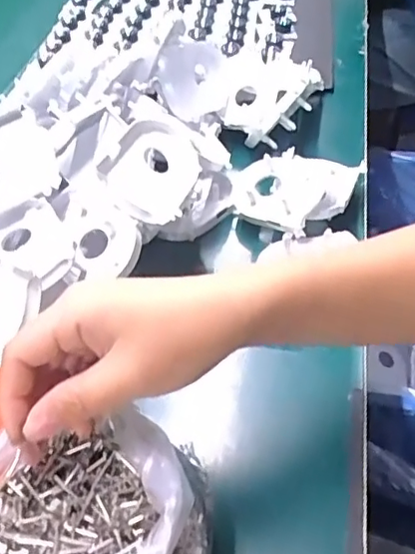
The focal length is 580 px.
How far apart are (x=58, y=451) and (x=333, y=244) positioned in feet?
0.86

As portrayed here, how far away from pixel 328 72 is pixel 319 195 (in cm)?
23.0

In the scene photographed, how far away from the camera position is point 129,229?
420 mm

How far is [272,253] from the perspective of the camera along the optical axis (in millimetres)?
471

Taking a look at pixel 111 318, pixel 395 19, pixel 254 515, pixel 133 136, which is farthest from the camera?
pixel 395 19

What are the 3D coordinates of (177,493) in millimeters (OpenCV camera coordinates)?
(-12, 87, 243)

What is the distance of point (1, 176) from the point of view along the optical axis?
42.1cm

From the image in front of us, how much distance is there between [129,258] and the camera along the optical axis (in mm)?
412

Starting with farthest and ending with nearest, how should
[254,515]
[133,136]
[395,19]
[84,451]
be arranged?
[395,19] > [133,136] > [254,515] > [84,451]

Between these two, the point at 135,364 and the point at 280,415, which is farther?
the point at 280,415

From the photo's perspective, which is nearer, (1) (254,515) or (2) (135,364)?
(2) (135,364)

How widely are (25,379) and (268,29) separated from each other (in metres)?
0.58

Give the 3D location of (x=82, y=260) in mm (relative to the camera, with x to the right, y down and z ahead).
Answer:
(-89, -12, 418)

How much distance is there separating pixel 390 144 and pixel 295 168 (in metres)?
1.17

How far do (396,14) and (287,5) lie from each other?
32.6 centimetres

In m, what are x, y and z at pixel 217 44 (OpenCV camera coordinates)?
(0.013, -0.281, 0.688)

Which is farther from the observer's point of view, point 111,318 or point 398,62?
point 398,62

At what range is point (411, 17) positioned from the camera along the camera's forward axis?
38.27 inches

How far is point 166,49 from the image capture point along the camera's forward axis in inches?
19.77

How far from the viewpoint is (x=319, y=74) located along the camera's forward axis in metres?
0.61

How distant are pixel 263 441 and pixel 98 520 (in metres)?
0.18

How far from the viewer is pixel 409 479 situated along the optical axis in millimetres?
530

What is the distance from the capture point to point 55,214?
0.43 metres
